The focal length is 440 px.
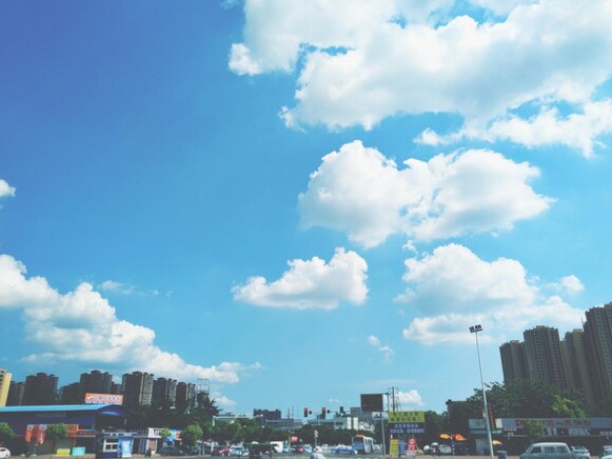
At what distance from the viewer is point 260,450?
75.3ft

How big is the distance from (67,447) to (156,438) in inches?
595

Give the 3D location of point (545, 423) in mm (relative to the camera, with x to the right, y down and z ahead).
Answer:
(31259, 25419, 57696)

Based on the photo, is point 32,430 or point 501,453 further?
point 32,430

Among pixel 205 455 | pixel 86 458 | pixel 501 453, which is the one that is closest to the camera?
pixel 501 453

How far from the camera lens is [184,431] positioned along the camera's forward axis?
79.3 metres

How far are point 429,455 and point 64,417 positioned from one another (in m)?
54.6

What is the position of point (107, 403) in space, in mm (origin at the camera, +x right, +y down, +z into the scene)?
(-33423, 29511, 76006)

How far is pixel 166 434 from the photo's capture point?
253 feet

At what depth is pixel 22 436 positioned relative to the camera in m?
68.1

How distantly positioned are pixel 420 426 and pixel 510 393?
85.6 feet

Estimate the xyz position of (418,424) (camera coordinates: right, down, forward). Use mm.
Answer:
(14737, 25528, 57938)

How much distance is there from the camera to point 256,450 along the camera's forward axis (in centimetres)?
2232

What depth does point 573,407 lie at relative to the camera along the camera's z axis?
69.6 metres

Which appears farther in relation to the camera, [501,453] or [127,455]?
[127,455]

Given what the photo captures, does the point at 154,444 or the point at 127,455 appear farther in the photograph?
the point at 154,444

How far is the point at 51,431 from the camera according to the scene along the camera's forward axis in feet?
205

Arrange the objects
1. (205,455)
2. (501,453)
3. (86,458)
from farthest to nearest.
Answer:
(205,455)
(86,458)
(501,453)

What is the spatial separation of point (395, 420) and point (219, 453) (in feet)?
88.7

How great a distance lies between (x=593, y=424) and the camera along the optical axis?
2256 inches

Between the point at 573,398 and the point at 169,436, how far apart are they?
233 feet

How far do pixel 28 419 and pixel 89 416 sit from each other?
34.8 feet

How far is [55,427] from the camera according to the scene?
62.2m
